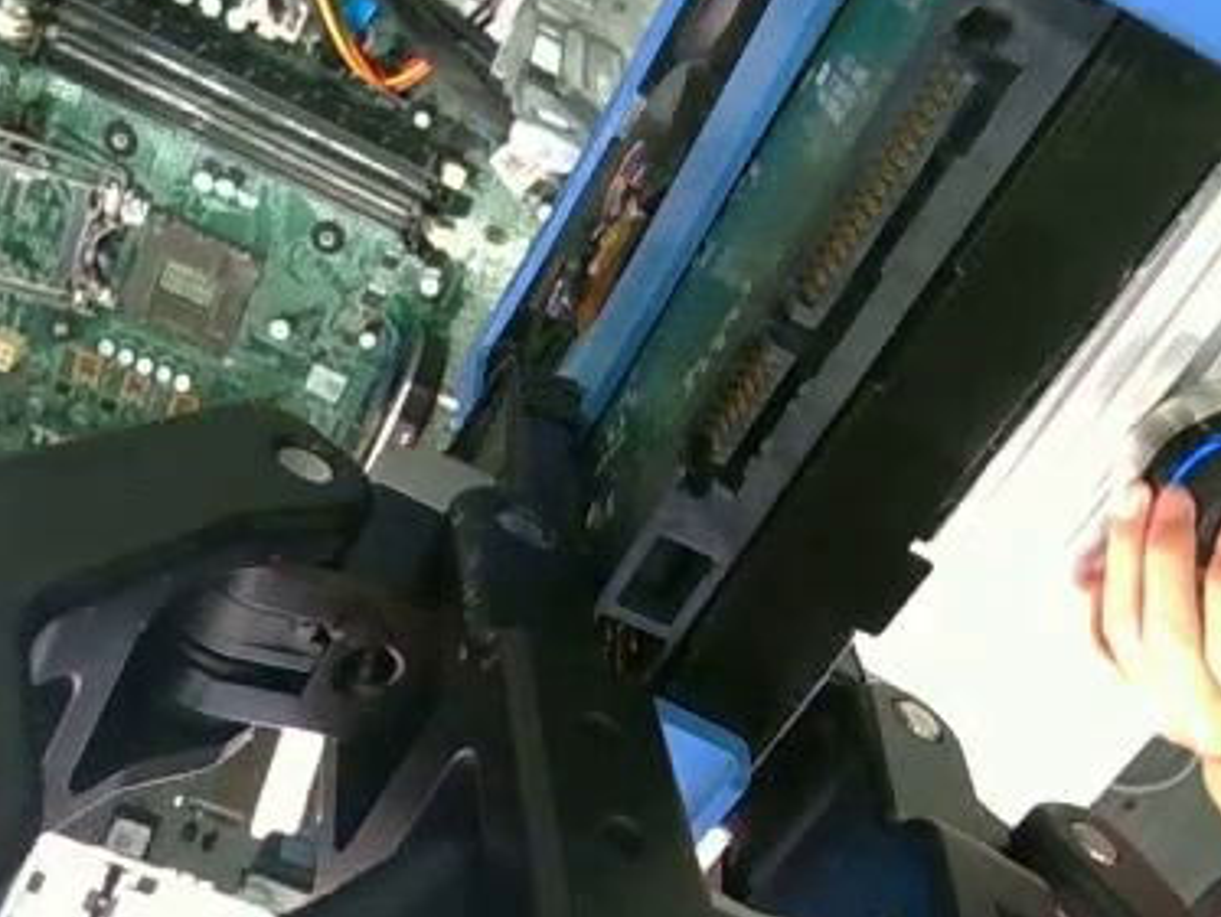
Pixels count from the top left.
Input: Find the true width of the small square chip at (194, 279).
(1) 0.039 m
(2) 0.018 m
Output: (1) 0.039 m
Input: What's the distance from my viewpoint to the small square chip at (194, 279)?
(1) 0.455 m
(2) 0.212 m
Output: (1) 0.455 m
